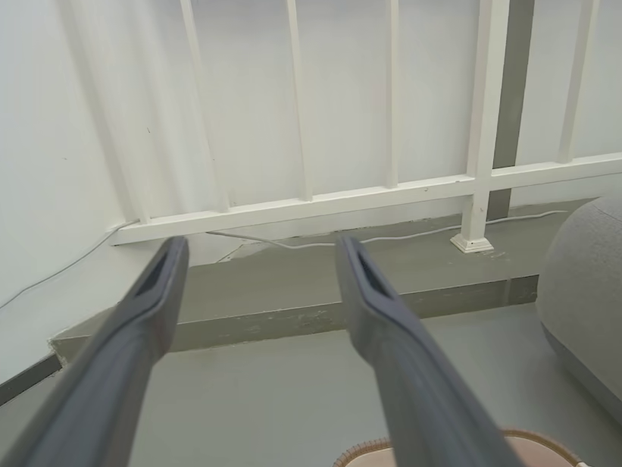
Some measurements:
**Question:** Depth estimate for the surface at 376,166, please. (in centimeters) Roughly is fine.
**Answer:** 109 cm

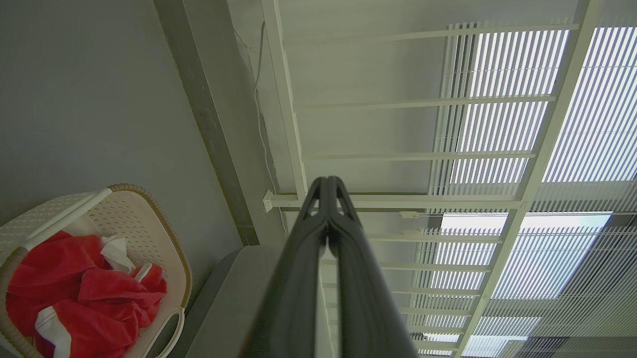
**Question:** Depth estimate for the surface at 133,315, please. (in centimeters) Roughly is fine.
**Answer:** 37 cm

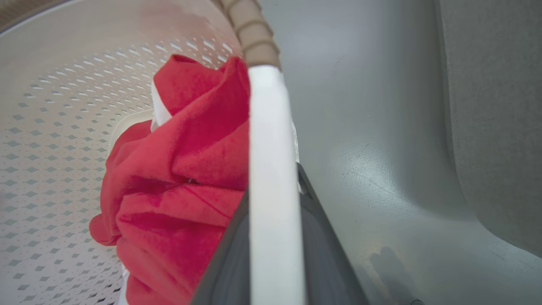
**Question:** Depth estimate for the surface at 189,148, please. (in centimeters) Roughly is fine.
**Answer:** 12 cm

